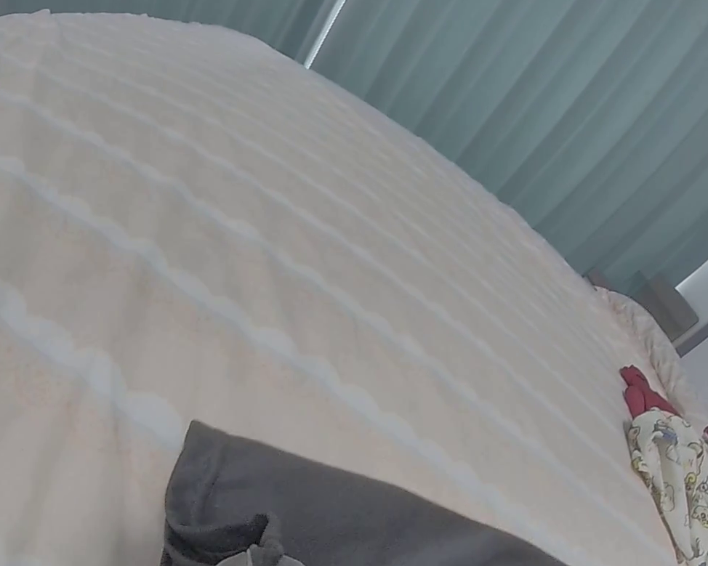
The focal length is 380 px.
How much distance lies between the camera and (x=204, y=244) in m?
0.22

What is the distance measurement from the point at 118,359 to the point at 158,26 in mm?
872

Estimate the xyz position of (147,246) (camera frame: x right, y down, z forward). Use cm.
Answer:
(-11.3, -2.4, 19.4)

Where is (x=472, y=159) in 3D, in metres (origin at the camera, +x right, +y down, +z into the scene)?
(0.455, -0.470, 1.455)

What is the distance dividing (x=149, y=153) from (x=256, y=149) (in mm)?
132

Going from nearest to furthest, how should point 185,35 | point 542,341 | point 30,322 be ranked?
point 30,322
point 542,341
point 185,35

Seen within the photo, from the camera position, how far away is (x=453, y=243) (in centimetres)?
52.9

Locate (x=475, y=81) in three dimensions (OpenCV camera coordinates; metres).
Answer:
(0.447, -0.720, 1.320)

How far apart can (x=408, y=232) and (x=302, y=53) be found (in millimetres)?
1197

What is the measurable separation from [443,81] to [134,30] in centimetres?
105.7

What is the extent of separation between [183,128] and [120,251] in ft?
0.68

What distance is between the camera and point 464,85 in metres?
1.33

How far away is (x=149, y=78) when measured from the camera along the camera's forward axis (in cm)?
39.8

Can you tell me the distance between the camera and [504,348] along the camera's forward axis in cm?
38.7

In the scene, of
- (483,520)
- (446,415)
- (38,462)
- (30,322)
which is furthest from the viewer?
(446,415)

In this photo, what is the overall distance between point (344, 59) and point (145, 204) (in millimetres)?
1343

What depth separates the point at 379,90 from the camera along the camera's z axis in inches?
53.95

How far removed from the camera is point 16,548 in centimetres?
6.4

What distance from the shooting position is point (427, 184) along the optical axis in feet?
2.29

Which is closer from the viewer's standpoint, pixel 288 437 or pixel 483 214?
pixel 288 437

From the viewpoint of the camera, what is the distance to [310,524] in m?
0.12

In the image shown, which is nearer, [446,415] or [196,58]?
[446,415]

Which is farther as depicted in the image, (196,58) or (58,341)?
(196,58)
